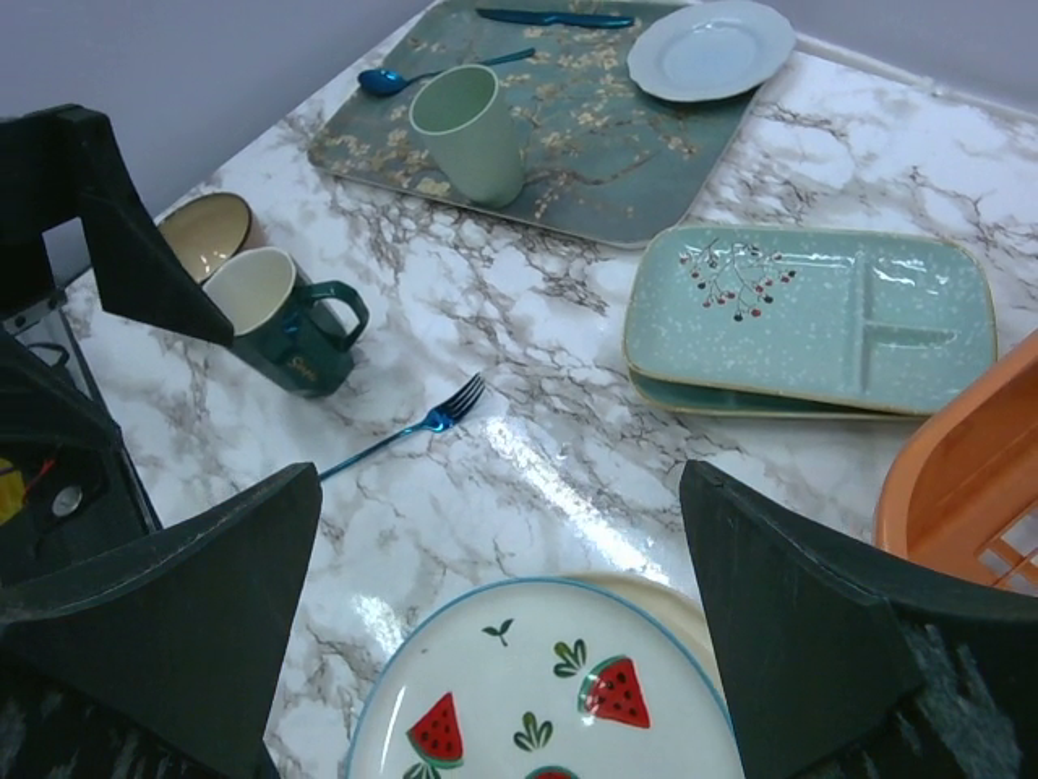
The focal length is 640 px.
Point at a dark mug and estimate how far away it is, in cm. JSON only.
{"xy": [289, 336], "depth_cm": 46.9}
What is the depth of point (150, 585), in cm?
8.3
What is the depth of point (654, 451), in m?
0.43
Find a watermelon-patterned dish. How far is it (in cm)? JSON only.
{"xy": [536, 677], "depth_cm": 33.1}
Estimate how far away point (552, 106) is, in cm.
64.1
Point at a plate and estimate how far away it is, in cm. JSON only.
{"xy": [711, 49], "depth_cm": 60.3}
